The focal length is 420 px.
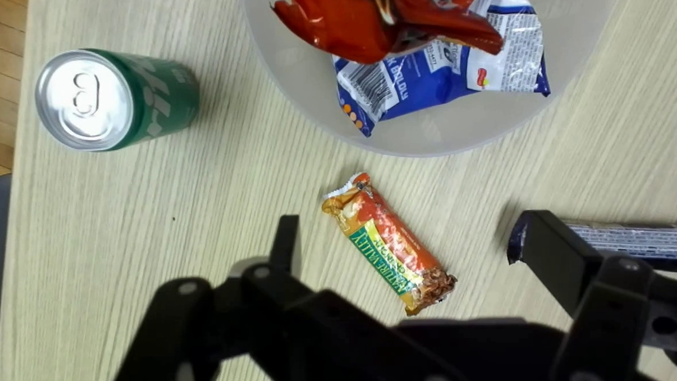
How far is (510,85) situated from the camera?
0.791 feet

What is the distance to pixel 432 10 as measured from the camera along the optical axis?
165 mm

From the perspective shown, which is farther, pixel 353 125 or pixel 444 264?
pixel 444 264

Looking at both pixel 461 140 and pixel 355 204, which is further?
pixel 355 204

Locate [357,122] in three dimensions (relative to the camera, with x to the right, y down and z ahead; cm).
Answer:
(1.2, -4.2, 25.9)

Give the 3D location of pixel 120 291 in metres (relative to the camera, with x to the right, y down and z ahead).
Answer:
(-0.192, 0.089, 0.369)

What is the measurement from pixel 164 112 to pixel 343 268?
0.626 feet

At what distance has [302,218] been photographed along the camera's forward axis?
0.349m

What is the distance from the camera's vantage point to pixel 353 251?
35.6cm

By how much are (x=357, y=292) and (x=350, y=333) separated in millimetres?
290

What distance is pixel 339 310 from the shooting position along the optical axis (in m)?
0.090

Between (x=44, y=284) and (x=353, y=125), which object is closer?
(x=353, y=125)

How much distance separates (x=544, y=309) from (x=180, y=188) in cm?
32.7

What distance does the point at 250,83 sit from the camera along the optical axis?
32.0 cm

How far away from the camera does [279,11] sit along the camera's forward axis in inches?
8.25

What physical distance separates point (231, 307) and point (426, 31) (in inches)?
4.95

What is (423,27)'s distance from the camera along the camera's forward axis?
0.537 ft
